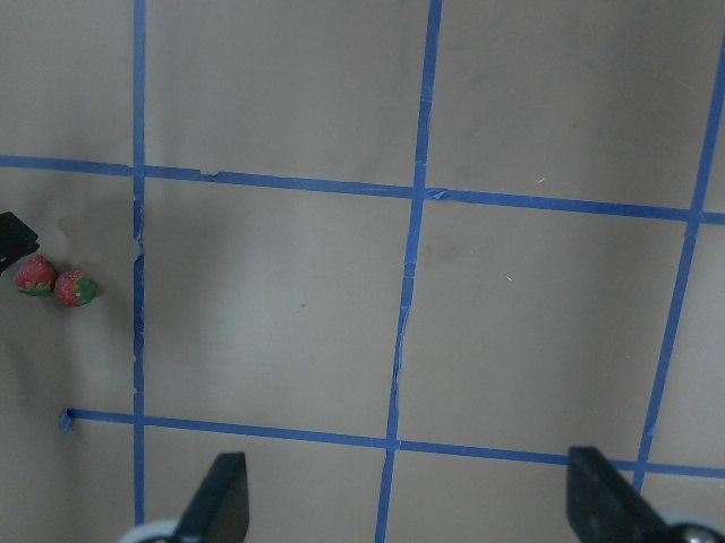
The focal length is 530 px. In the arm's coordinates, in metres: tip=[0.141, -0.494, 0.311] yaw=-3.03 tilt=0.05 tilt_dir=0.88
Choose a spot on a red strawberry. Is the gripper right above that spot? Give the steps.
Red strawberry: pixel (36, 276)
Going straight down, the gripper lands at: (393, 289)
Gap right in the image ≈ -0.311 m
Gap up in the image ≈ 0.022 m
Image right, in the arm's axes = (cos(yaw), sin(yaw)) = (cos(-3.03), sin(-3.03)) = (-0.994, -0.111)
Image up, in the arm's axes = (-sin(yaw), cos(yaw)) = (0.111, -0.994)
Move = gap right · image right + gap up · image up = -0.311 · (-0.994, -0.111) + 0.022 · (0.111, -0.994) = (0.312, 0.013) m
Target = tip + move = (0.141, -0.494) + (0.312, 0.013) = (0.453, -0.481) m
Length of the move = √(0.312² + 0.013²) = 0.312 m
Lined up (within 0.02 m)? 0.312 ≥ 0.02, so no
